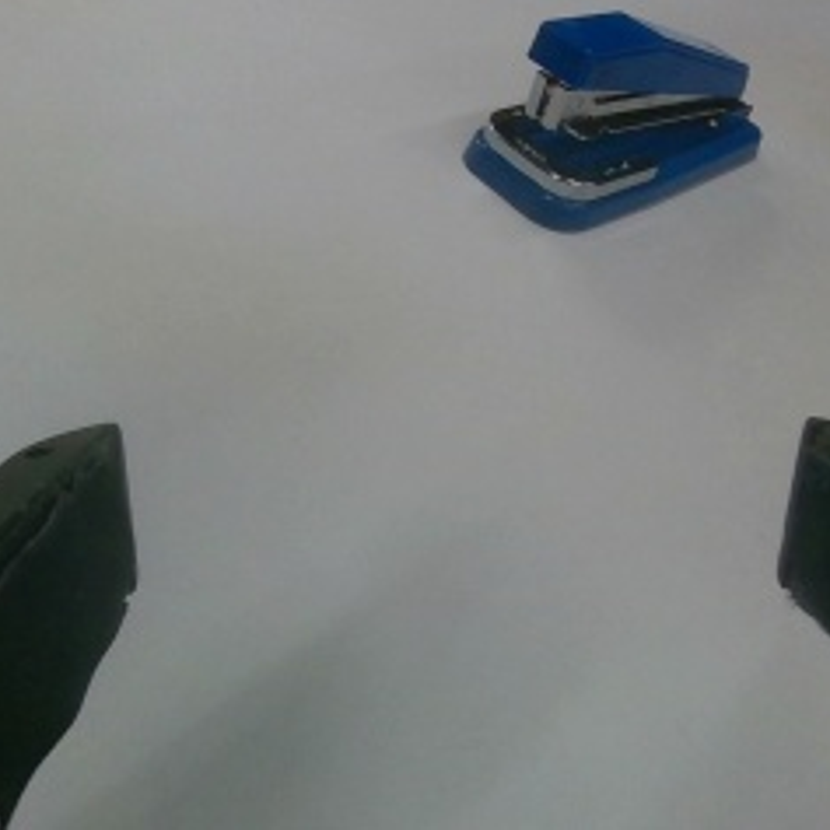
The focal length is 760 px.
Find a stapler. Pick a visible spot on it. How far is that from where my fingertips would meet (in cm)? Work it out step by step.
Where the fingertips would meet: pixel (447, 460), depth ~ 11.4 cm
Stapler: pixel (632, 127), depth ~ 27.1 cm
Ahead = object depth - fingertip depth = 27.1 - 11.4 = 15.7 cm
Right of the fingertips ~ 8.0 cm
Down from the fingertips ~ -10.9 cm
Total distance = sqrt(ahead**2 + right**2 + down**2) = sqrt(15.7**2 + 8.0**2 + (-10.9)**2) = 20.7 cm
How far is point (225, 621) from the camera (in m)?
0.154
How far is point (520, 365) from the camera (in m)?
0.217
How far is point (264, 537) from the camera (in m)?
0.168
